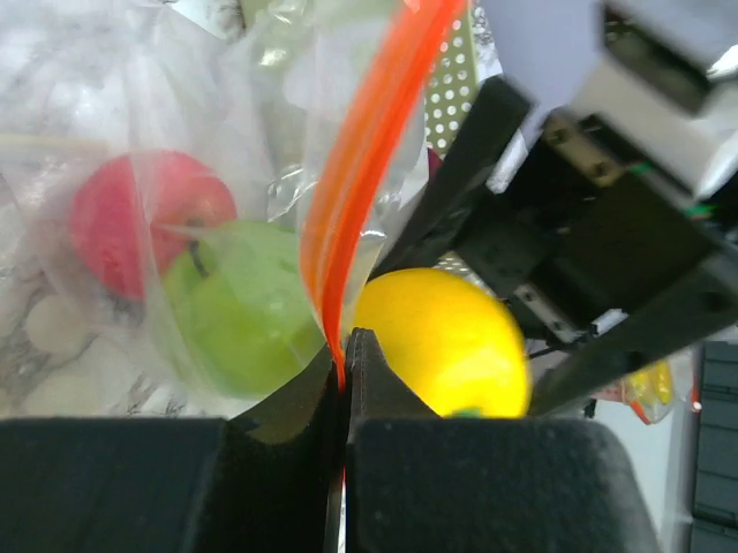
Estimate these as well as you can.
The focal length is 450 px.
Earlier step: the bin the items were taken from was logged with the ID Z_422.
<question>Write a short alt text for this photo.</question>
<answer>Robot grippers handling fruit and a clear zip bag</answer>
<question>Please determine how far apart the spot at 695,463 and the bag near 151,93 are.</question>
<answer>263.0 cm</answer>
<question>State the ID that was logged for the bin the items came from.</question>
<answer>The bin's logged ID was Z_422.</answer>
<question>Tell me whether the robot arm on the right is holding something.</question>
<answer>Yes, it is.</answer>
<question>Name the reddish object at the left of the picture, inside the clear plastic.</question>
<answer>A red apple, or a toy one</answer>
<question>From the camera's point of view, how much farther is the point near 133,220 than the spot at 445,364?</question>
<answer>9.7 cm</answer>
<question>For this image, determine the depth of the bag near 151,93.</question>
<answer>27.6 cm</answer>
